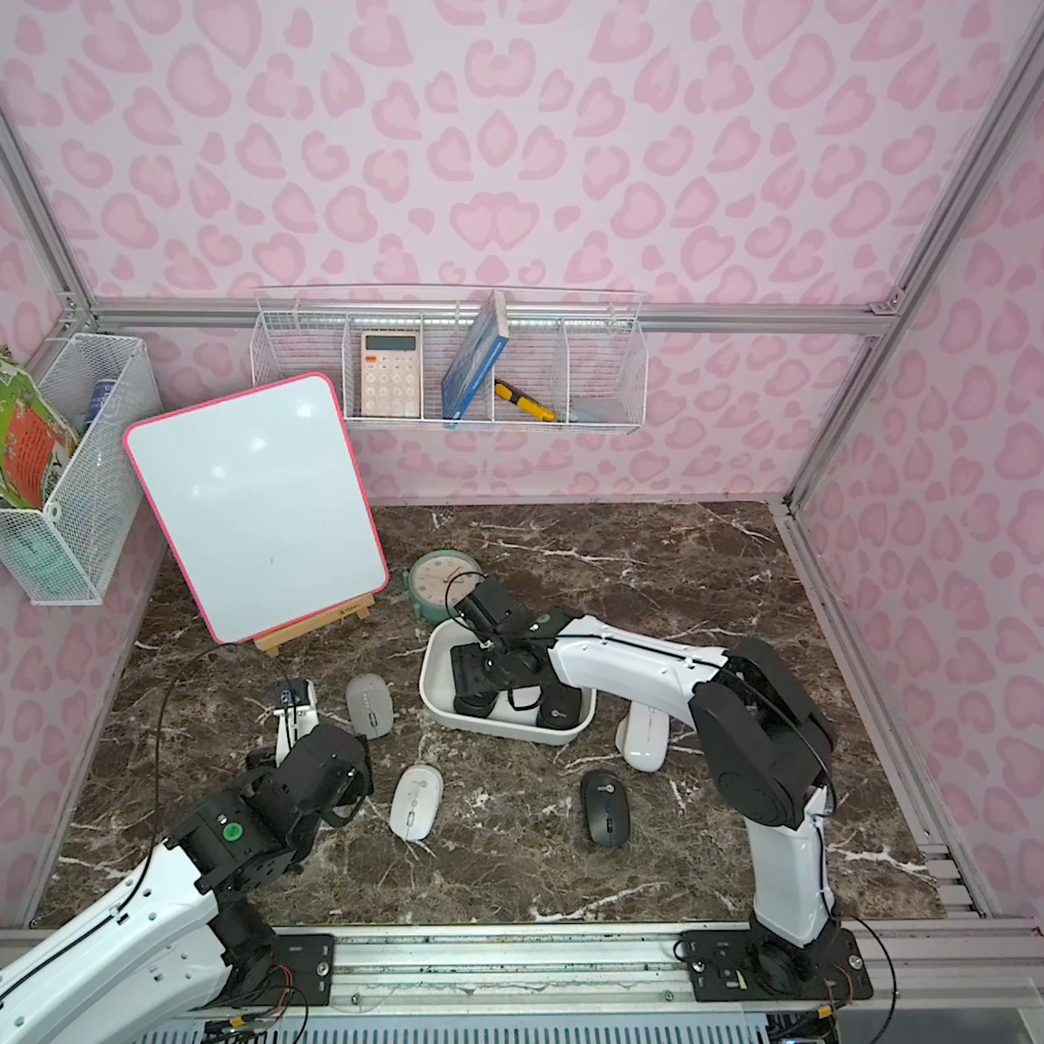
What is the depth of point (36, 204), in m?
0.830
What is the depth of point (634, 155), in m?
0.833
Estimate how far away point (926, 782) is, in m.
0.935
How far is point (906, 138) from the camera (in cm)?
81.1
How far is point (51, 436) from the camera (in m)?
0.820
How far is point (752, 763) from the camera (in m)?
0.504
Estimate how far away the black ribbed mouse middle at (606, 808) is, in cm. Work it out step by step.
Endpoints: (606, 770), (606, 847)
Real size ≈ 9.8 cm
Apparent size = 847 − 770 = 77 px
Focal length ≈ 650 px
Distance = focal length × real size / apparent size = 650 × 9.8 / 77 = 82.7 cm
